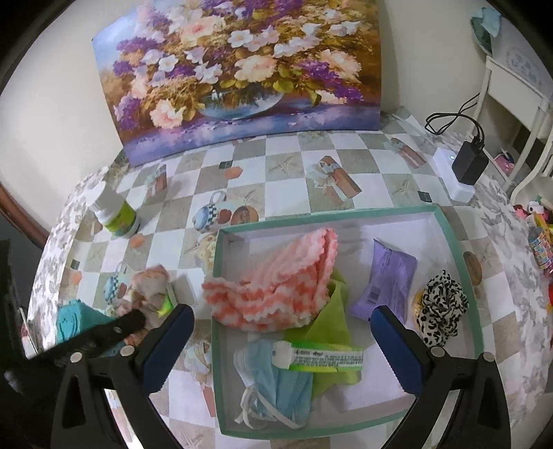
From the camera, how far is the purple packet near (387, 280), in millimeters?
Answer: Depth: 200 mm.
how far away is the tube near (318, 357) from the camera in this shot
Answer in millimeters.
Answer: About 135 mm from the camera.
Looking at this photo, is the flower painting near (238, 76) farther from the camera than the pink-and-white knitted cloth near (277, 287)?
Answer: yes
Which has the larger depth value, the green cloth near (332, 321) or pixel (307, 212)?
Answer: pixel (307, 212)
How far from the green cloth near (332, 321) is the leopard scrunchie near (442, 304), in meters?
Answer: Best guess: 0.113 m.
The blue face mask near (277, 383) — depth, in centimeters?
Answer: The depth is 16.3 cm.
